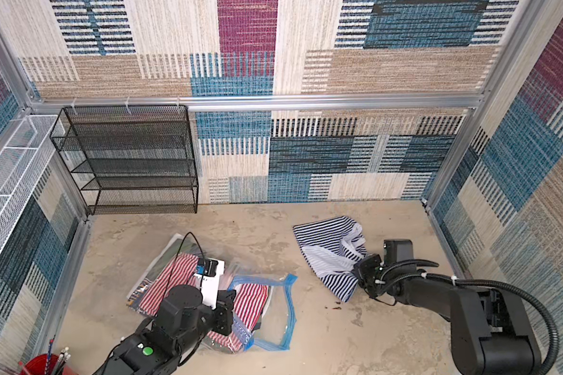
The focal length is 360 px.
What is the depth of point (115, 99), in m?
0.952
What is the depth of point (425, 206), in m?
1.246
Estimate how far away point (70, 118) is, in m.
0.957
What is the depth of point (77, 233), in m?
1.225
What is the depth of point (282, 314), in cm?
93.6
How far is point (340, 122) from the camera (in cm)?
104.0
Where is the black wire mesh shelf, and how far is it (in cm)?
(116, 155), 110.2 cm
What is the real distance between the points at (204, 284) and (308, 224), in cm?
59.4
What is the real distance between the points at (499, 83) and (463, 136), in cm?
16.3
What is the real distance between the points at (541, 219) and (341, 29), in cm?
62.0
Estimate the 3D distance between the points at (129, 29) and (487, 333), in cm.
91.3
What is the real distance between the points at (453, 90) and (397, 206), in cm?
40.0
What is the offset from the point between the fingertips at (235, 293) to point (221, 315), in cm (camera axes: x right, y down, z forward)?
-2.5, 2.6, -9.9
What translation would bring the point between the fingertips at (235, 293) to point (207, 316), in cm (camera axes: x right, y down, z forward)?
-4.9, 2.5, -11.1
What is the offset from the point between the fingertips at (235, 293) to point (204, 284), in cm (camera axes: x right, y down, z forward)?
-5.5, -3.3, -11.2
